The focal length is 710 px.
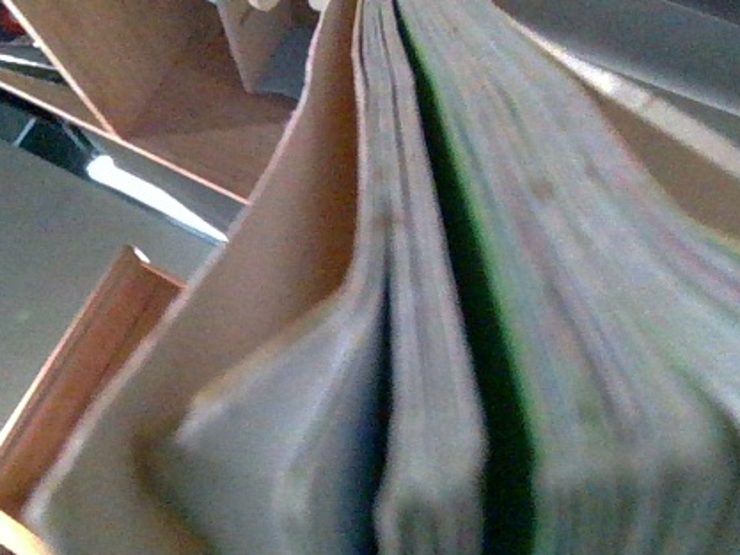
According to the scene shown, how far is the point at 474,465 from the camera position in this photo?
0.062 m

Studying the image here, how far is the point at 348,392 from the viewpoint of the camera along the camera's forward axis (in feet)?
0.208

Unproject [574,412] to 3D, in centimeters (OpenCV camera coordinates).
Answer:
(1.7, 1.1, 5.9)

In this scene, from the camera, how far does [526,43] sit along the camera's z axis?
0.283 ft

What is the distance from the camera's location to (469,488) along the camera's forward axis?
0.062 meters

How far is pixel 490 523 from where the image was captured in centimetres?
6.6

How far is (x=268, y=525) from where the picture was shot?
6.3 cm

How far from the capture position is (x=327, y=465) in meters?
0.063

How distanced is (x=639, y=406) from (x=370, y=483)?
2.5cm

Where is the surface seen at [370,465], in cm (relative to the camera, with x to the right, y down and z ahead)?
(0.0, 1.8, 6.6)

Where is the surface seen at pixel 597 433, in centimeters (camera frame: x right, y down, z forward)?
(1.8, 1.3, 5.8)

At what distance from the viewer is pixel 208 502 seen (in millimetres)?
62

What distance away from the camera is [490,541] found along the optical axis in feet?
0.215
